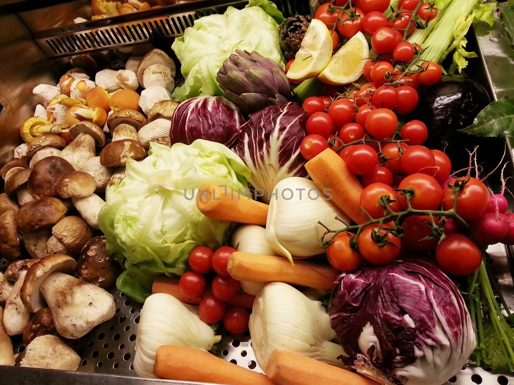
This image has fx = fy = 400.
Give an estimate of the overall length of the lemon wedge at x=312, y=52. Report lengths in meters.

0.079

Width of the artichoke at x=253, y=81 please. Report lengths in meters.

0.077

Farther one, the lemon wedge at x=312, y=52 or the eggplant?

lemon wedge

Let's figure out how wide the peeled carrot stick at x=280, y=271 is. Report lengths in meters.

0.027

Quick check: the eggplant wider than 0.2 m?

nope

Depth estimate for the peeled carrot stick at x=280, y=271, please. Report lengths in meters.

0.426

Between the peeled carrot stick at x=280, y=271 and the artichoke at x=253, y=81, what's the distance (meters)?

0.247

